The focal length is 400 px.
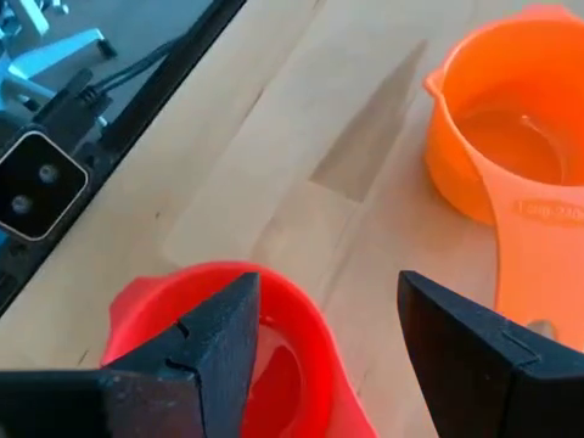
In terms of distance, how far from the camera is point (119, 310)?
139mm

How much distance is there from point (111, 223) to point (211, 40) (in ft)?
0.445

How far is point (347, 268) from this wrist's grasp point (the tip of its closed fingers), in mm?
79

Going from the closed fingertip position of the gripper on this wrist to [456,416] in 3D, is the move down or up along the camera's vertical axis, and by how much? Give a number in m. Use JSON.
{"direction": "down", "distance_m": 0.019}

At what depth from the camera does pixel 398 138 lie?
0.699 feet

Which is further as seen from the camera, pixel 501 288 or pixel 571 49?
pixel 571 49

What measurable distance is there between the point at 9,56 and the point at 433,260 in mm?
1217

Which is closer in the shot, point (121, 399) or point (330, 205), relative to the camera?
point (121, 399)

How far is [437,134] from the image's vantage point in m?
0.167

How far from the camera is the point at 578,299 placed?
12.6 centimetres

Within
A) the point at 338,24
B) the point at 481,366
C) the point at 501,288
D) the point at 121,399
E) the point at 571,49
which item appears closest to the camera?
the point at 121,399

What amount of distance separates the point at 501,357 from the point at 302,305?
0.077m

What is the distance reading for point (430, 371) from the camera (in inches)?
3.38

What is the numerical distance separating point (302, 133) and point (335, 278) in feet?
0.278

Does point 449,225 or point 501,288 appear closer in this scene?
point 501,288

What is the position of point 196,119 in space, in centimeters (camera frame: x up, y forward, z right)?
(5.8, 23.2, -5.6)

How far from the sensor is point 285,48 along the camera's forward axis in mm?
249

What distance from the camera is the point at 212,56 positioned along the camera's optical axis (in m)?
0.252

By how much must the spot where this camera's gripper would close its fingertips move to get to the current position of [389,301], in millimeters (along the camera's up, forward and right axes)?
(-19, 69, 33)

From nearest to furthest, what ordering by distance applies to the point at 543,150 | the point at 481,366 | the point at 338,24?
the point at 481,366, the point at 543,150, the point at 338,24

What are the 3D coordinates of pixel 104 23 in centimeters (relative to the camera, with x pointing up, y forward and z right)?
(75.1, 151.2, -72.3)

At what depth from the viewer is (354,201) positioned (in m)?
0.200

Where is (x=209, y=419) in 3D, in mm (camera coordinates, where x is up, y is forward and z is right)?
(-32, 62, -13)

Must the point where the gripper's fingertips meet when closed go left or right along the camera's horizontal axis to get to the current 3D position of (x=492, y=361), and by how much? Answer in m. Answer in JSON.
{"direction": "right", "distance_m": 0.021}

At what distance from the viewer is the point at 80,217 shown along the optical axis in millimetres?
213

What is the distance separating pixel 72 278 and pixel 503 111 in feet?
0.778

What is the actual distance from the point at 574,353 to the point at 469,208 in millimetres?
128
